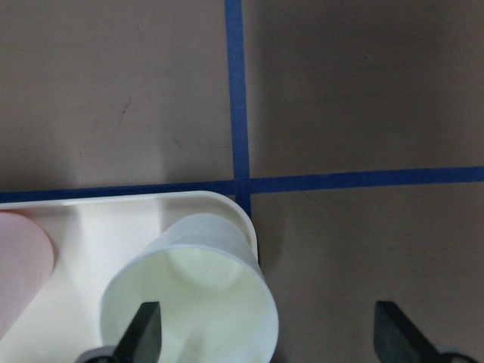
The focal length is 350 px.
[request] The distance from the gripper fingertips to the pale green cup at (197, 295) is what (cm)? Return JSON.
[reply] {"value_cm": 8.7}
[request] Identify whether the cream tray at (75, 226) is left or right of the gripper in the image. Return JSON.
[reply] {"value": "left"}
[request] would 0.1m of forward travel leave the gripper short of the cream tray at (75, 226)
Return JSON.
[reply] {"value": false}
